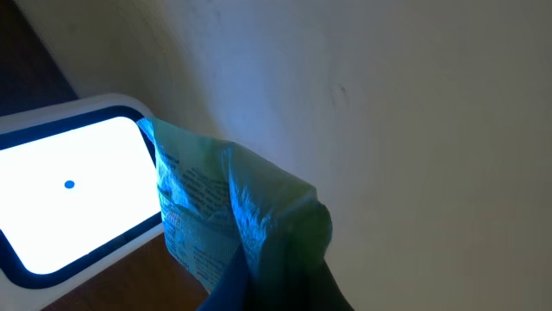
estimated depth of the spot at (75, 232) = 0.14 m.
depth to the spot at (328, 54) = 0.17 m.
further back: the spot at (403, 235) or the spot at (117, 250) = The spot at (403, 235).
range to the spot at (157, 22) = 0.18 m.
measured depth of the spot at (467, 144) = 0.17 m.
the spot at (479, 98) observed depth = 0.15 m.
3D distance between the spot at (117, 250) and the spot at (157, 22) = 0.14 m.
